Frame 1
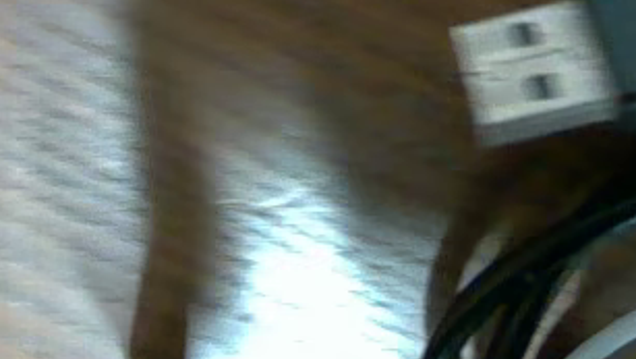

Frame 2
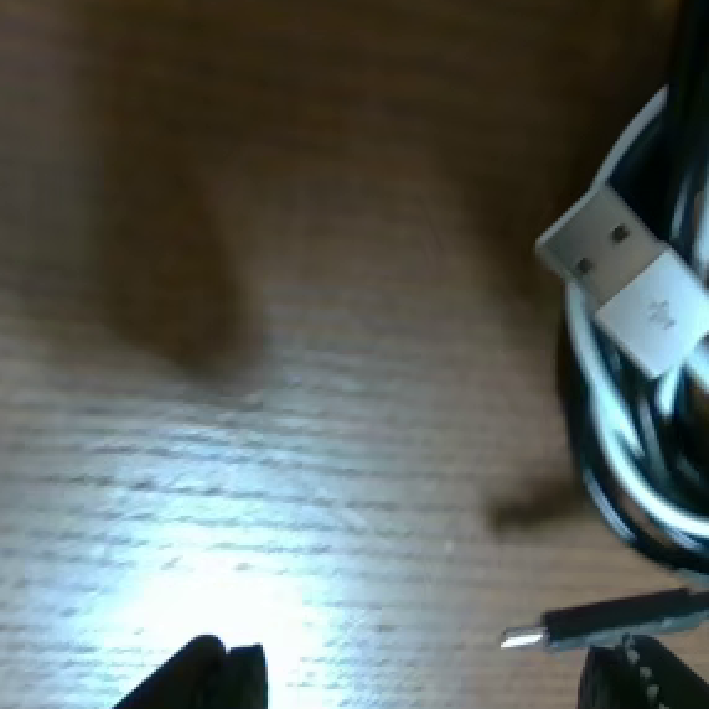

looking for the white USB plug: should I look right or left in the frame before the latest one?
Right.
